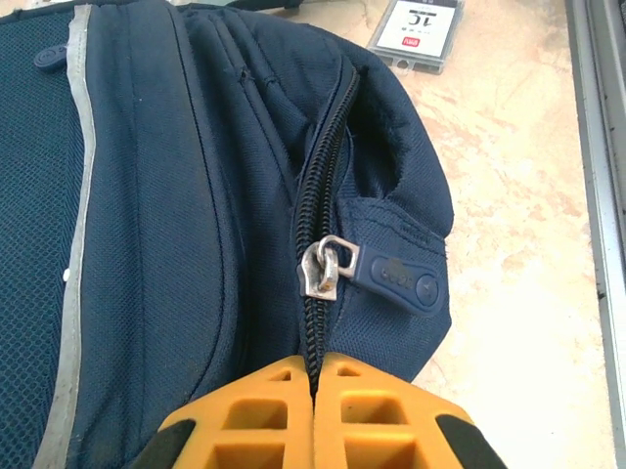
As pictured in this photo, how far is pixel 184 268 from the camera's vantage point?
0.11 metres

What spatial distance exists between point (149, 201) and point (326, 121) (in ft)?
0.20

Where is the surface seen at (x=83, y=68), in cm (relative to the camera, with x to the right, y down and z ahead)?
(-8.3, -6.0, 13.8)

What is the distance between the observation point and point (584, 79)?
26.2 cm

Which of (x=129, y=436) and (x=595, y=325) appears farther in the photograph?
(x=595, y=325)

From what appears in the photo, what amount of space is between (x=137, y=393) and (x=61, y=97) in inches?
4.44

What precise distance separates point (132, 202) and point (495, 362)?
0.16 metres

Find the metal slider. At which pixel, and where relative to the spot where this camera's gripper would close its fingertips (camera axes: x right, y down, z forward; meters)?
(323, 269), offset (0.001, -0.027, -0.005)

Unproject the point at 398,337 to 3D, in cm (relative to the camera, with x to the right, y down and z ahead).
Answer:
(2.5, 2.8, 10.6)

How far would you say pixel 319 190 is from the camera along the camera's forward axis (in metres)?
0.09

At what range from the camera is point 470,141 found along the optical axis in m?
0.23

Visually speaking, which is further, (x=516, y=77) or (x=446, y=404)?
(x=516, y=77)

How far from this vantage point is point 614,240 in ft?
0.64

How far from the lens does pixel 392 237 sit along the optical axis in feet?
0.34

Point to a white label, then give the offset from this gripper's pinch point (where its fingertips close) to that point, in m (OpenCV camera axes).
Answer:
(419, 29), offset (0.081, -0.190, 0.196)

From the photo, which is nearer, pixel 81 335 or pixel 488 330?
pixel 81 335

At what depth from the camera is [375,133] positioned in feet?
0.39

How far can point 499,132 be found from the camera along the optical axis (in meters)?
0.24

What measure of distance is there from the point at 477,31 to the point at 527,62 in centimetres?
4.8
